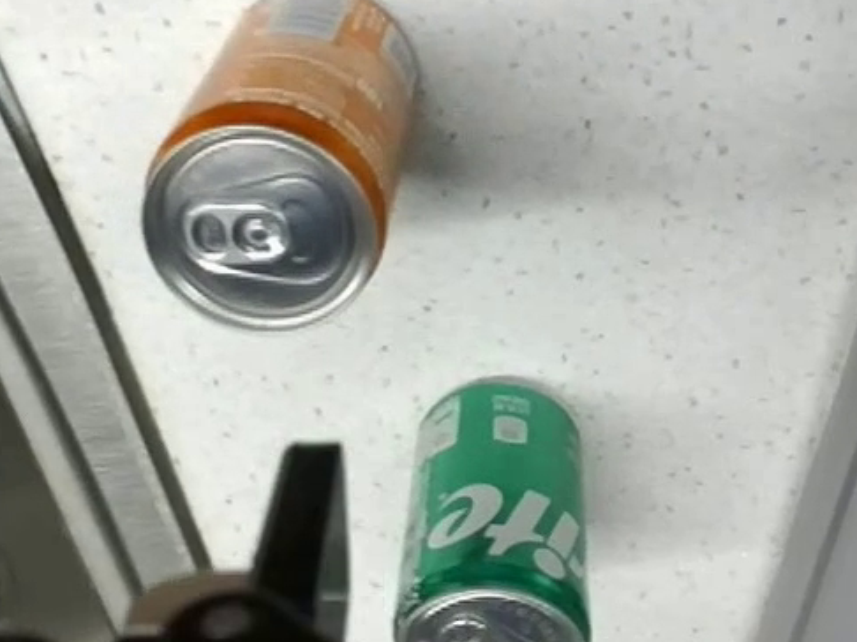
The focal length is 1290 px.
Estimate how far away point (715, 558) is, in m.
0.472
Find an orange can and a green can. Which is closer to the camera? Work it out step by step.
Orange can: at (286, 141), depth ≈ 28.4 cm
Green can: at (489, 623), depth ≈ 35.5 cm
Depths: 28.4 < 35.5
Closer to the camera: orange can
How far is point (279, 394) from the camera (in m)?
0.444
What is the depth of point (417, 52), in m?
0.377
